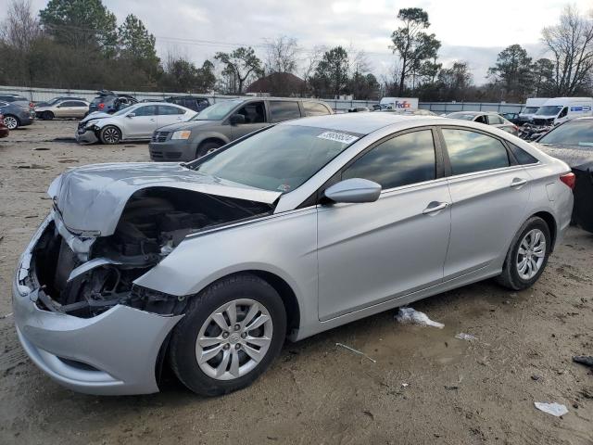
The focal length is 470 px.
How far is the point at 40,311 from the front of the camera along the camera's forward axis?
2561mm

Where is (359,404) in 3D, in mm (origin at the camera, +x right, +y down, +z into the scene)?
(371, 1080, 2768)

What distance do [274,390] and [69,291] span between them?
1356 mm

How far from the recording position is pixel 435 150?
3676 millimetres

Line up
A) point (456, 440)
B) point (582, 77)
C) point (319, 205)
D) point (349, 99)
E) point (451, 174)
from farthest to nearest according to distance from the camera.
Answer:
point (582, 77) → point (349, 99) → point (451, 174) → point (319, 205) → point (456, 440)

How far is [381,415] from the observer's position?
2.67 meters

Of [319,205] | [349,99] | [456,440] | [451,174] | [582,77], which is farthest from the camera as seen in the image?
[582,77]

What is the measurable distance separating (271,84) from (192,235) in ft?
190

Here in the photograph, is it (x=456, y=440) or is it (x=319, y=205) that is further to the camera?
(x=319, y=205)

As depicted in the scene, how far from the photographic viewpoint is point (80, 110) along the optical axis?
31062mm

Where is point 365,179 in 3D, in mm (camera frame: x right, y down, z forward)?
(457, -285, 3088)

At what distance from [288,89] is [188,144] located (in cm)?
4981

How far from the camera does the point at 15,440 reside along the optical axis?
2434 mm

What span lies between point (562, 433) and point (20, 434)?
2.93 meters

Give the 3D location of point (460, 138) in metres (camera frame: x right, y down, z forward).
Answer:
(1.37, -0.70, 3.89)

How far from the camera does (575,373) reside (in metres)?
3.14

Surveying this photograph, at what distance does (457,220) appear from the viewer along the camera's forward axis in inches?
142

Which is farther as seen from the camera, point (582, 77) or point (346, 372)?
point (582, 77)

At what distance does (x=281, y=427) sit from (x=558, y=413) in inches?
63.8

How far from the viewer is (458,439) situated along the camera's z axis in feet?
8.18

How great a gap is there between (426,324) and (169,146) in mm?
8155

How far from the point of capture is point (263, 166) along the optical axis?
3.57 metres
